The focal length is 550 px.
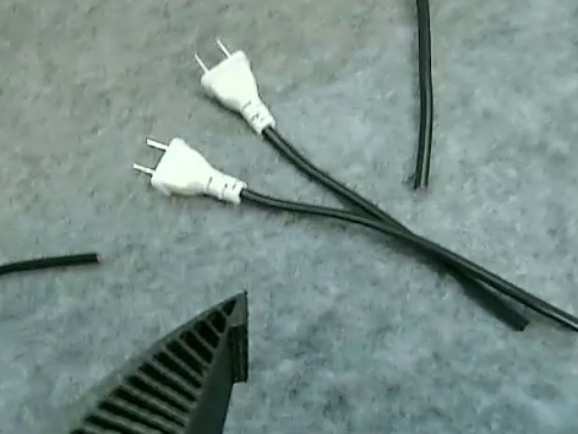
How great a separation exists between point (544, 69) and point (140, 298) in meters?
0.185

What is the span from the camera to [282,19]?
0.889 feet

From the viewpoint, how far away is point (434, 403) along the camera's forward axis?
17.9cm

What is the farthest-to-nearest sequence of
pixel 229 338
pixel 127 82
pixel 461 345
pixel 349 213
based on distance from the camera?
pixel 127 82
pixel 349 213
pixel 461 345
pixel 229 338

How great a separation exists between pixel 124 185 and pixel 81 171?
0.087 feet

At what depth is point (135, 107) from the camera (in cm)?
27.0

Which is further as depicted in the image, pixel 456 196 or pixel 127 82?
pixel 127 82

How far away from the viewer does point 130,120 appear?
26.6 cm

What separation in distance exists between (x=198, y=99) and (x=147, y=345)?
0.382ft

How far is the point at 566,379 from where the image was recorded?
17.4cm

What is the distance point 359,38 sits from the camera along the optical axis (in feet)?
0.831

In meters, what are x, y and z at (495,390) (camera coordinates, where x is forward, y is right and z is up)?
(0.177, 0.065, -0.055)

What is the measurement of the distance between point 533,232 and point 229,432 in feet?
0.415

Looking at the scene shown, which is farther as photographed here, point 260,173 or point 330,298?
point 260,173

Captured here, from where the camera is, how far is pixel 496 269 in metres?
0.194

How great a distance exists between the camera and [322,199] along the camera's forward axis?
0.222 metres

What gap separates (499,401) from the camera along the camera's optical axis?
175 millimetres

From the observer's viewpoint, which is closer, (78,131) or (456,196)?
(456,196)

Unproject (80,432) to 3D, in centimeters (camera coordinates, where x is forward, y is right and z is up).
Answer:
(8.4, -3.2, -3.3)

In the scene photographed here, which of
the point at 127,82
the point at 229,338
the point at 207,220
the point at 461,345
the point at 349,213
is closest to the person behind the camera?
the point at 229,338

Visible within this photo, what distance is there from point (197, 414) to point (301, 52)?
7.84 inches

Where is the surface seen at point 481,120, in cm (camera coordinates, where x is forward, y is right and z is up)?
(21.9, 7.5, 3.7)

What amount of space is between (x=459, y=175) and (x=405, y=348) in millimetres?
69
